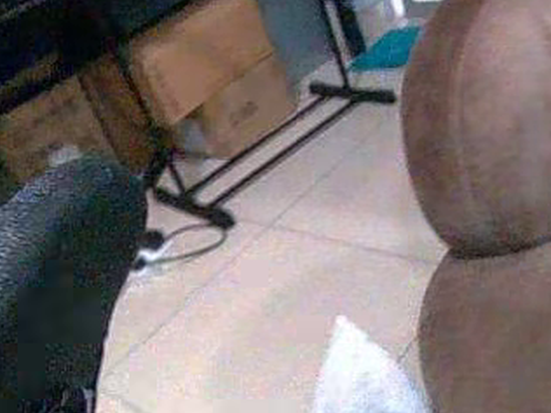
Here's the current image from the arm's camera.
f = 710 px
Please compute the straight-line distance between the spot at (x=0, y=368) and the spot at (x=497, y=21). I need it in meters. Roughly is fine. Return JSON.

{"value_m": 0.80}

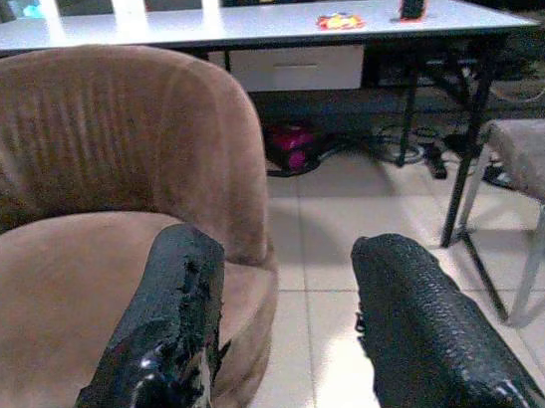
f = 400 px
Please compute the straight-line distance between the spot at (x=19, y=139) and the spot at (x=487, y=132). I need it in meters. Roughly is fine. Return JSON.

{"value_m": 1.27}

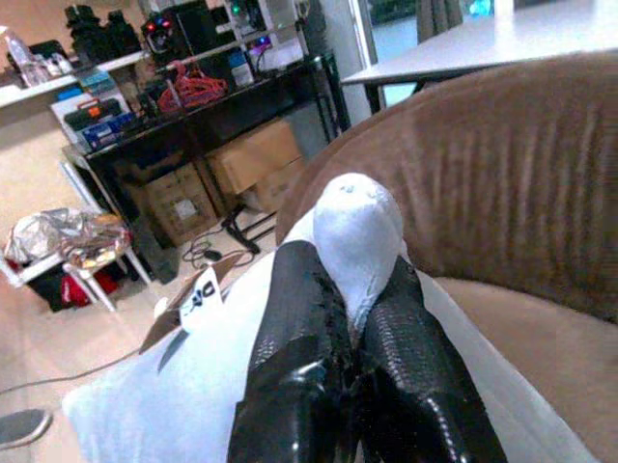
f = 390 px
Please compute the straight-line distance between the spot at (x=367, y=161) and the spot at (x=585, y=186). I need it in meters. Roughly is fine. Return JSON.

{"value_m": 0.37}

